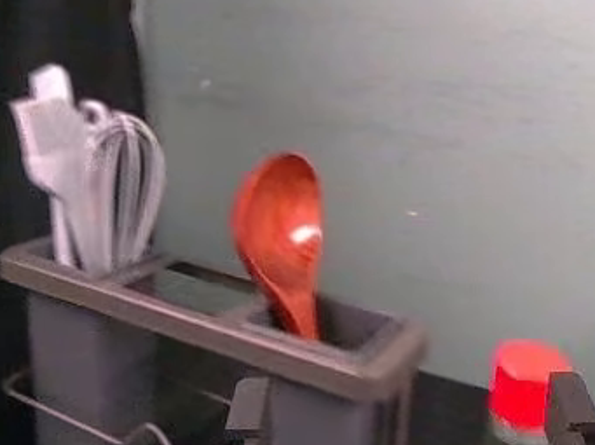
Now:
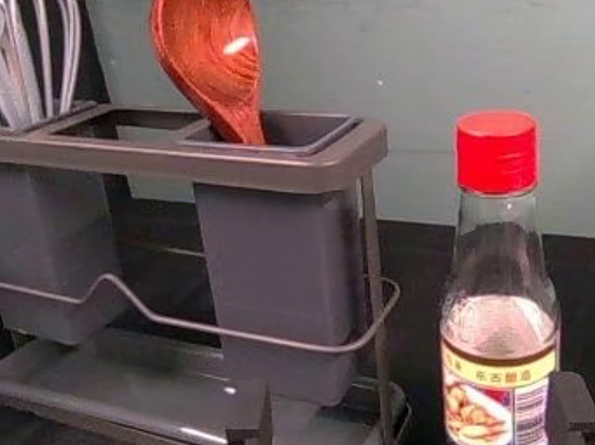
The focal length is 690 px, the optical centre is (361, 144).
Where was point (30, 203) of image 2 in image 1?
[89, 341]
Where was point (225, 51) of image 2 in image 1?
[292, 237]
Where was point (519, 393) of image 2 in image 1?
out of view
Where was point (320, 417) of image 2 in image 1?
out of view
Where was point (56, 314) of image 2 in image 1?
out of view
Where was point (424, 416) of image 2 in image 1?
out of view
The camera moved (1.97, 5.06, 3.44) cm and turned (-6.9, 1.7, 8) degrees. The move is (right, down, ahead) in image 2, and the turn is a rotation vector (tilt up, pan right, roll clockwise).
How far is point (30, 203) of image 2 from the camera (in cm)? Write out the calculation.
Match in image 1: (89, 341)
Lens distortion: small
With the camera's turn undone = (89, 341) rotated by (6.9, -1.7, -8) degrees = (98, 292)
Parallax in y = 292 - 203 = 89 px
Pixels from centre = 292 - 144 = 148 px
Depth = (focal length · move down - pixels from centre · move ahead) / parallax = (690 · 5.06 - 148 · 3.44) / 89 = (3491.4 - 509.12) / 89 = 2982.28 / 89 = 33.5 cm
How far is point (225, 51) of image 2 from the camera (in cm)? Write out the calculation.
Match in image 1: (292, 237)
Lens distortion: small
With the camera's turn undone = (292, 237) rotated by (6.9, -1.7, -8) degrees = (280, 164)
Parallax in y = 164 - 51 = 113 px
Pixels from centre = 164 - 144 = 20 px
Depth = (focal length · move down - pixels from centre · move ahead) / parallax = (690 · 5.06 - 20 · 3.44) / 113 = (3491.4 - 68.8) / 113 = 3422.6 / 113 = 30.3 cm
